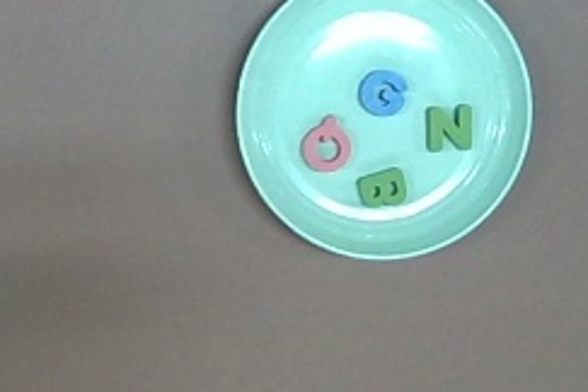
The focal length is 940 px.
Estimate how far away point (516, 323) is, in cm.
65.4
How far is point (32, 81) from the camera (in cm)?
63.9
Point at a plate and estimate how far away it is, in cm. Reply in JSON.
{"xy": [383, 102], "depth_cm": 63.8}
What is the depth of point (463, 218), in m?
0.628
